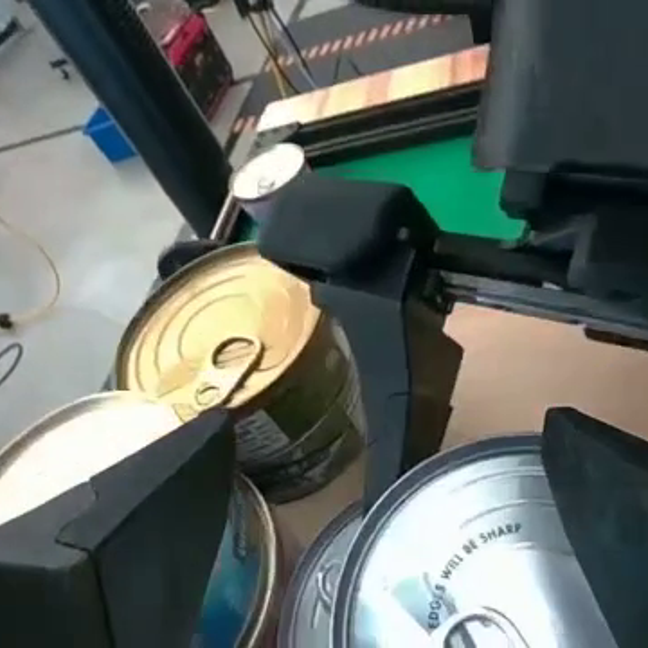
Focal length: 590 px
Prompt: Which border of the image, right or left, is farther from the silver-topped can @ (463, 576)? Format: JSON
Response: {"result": "left"}

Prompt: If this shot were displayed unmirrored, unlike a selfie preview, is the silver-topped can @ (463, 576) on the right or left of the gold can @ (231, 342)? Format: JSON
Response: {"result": "right"}

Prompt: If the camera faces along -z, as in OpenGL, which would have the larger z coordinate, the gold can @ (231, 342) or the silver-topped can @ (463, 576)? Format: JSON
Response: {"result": "the silver-topped can"}

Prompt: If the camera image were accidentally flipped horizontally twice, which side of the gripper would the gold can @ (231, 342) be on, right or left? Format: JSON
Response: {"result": "left"}

